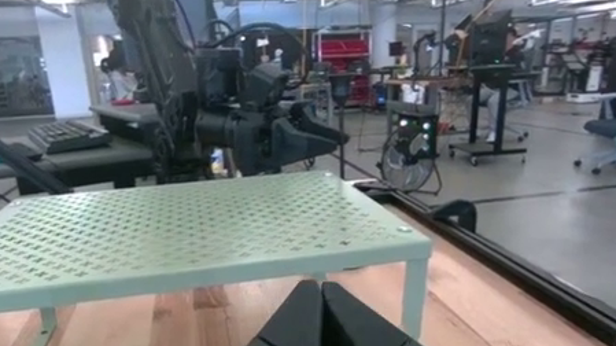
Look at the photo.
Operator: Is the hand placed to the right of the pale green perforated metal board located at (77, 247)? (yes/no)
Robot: Yes.
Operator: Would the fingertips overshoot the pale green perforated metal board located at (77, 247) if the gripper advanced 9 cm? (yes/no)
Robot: No.
